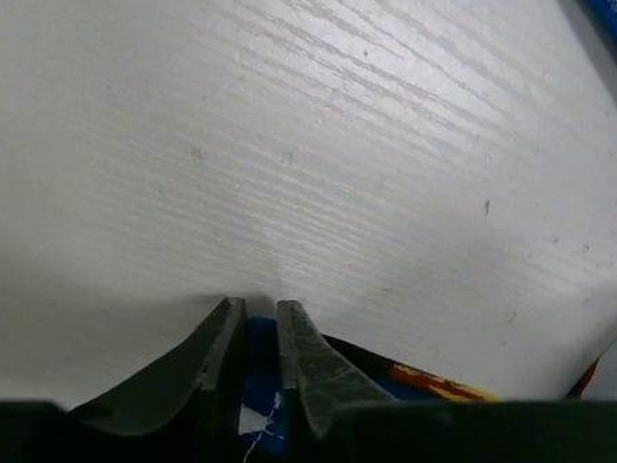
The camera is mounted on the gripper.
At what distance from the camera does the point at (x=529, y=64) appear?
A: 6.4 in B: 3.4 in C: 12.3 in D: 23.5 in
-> A
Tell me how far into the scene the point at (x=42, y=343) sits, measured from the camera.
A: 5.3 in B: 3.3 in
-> A
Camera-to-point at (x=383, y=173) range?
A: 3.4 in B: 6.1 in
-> B
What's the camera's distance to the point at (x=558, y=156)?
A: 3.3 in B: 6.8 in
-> B
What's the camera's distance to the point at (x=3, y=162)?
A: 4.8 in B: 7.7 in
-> A
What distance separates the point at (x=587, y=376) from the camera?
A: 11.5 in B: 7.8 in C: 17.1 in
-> B
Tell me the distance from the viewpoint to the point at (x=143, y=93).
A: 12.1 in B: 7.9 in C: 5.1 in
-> C
